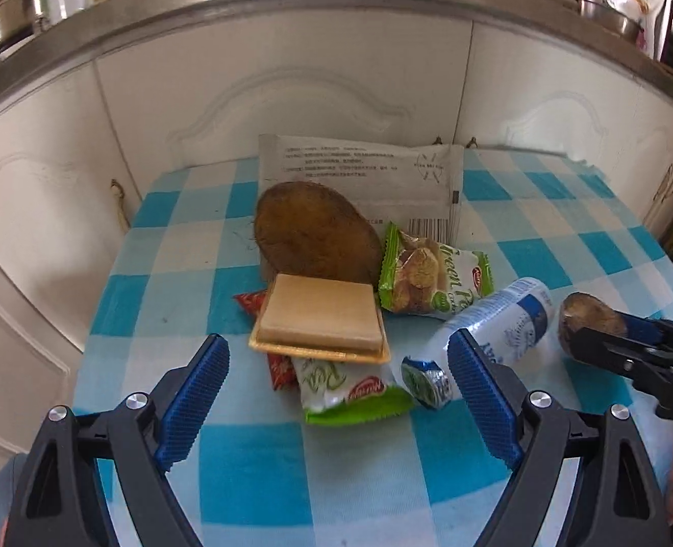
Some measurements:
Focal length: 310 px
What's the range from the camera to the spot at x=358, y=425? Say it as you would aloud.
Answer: Fifteen centimetres.
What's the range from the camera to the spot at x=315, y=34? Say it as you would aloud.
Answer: Twenty-three centimetres.
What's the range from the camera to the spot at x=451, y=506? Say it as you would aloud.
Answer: Twelve centimetres.
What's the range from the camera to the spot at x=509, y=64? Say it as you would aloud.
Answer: Twenty-seven centimetres.
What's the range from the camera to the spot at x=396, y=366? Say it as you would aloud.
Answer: Seventeen centimetres.
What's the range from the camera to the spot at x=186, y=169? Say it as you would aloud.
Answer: Thirty-one centimetres.
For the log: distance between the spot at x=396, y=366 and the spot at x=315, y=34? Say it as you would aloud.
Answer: Twenty-nine centimetres.
